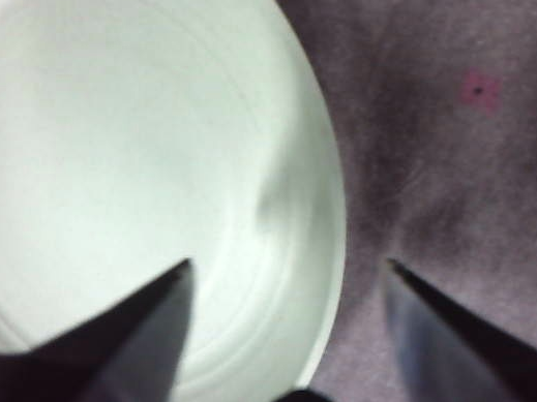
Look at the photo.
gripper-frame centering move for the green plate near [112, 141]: 68 millimeters left, then 24 millimeters up
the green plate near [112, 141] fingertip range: 94 millimeters
